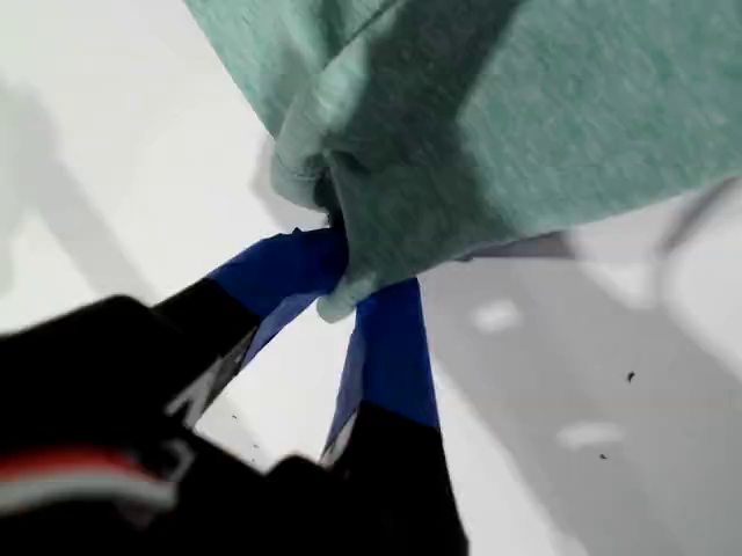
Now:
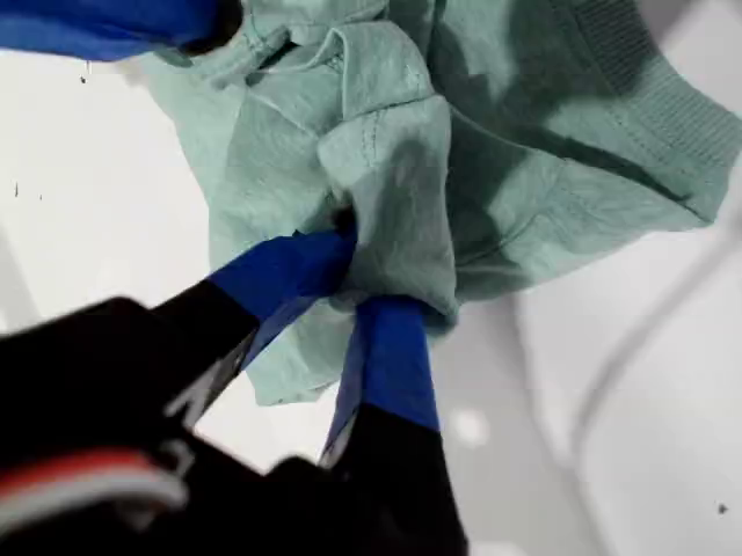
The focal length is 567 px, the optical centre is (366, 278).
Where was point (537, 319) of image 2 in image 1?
out of view
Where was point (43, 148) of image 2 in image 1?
out of view
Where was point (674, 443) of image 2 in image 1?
out of view
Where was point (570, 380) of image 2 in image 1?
out of view
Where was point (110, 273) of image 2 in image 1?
out of view
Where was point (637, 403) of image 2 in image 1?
out of view
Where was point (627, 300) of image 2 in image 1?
out of view
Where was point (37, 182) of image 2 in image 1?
out of view
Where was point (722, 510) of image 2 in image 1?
out of view
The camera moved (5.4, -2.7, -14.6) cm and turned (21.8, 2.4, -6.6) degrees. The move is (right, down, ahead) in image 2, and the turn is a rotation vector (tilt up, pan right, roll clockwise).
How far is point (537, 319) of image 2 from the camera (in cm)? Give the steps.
Same point in image 1: out of view, so can't triangulate
Depth by eye ≈ 20.0 cm
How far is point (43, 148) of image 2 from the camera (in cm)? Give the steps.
Same point in image 1: out of view, so can't triangulate
Depth by eye ≈ 30.6 cm
